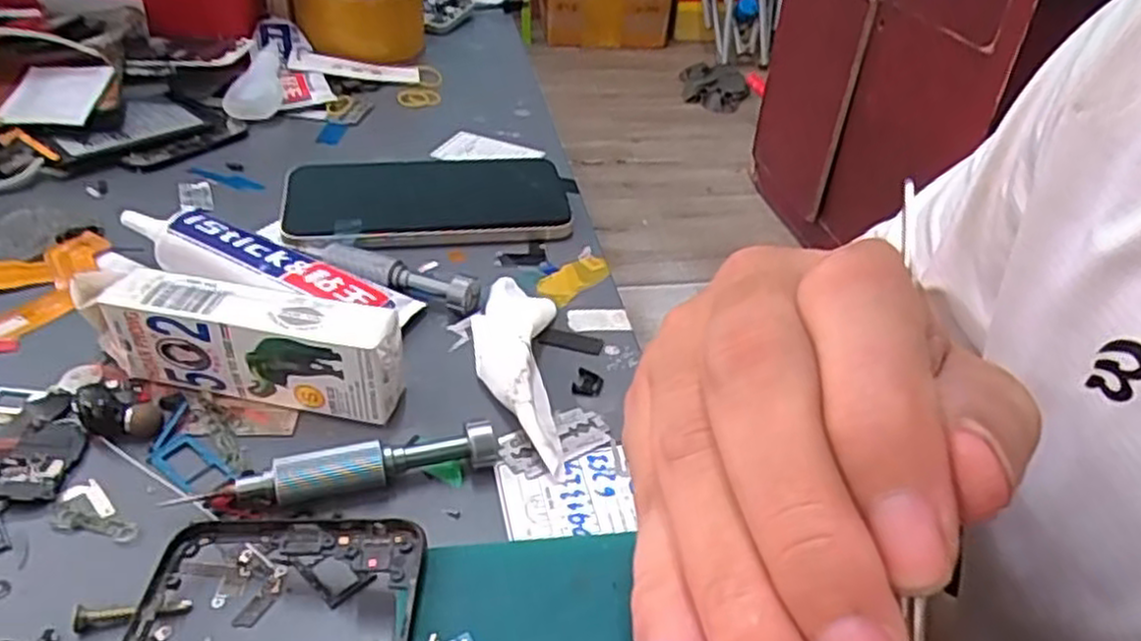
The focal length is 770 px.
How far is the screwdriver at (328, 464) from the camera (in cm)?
25.8
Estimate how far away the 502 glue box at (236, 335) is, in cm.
28.7
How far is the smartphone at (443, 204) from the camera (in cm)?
41.2
